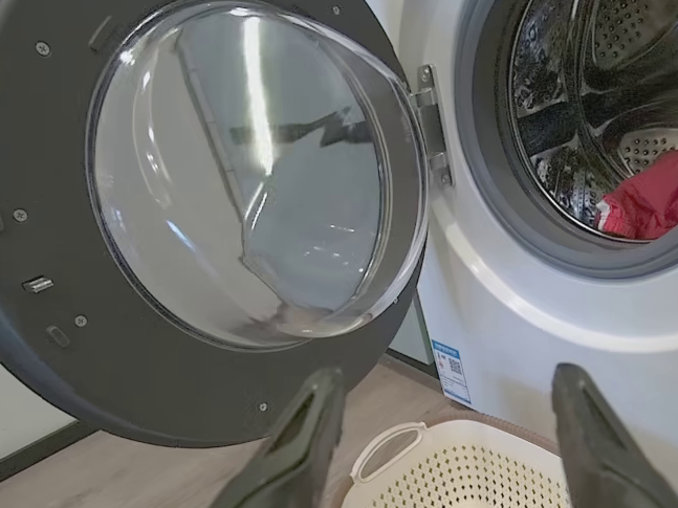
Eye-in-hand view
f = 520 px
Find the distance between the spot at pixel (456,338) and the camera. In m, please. roughly 0.780 m
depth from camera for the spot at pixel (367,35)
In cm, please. roughly 57.2 cm
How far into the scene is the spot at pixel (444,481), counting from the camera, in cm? roughly 66.1 cm
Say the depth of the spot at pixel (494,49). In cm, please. roughly 57.1 cm
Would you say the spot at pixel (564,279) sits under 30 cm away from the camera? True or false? false
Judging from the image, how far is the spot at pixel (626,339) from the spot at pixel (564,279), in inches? roughly 3.9 in
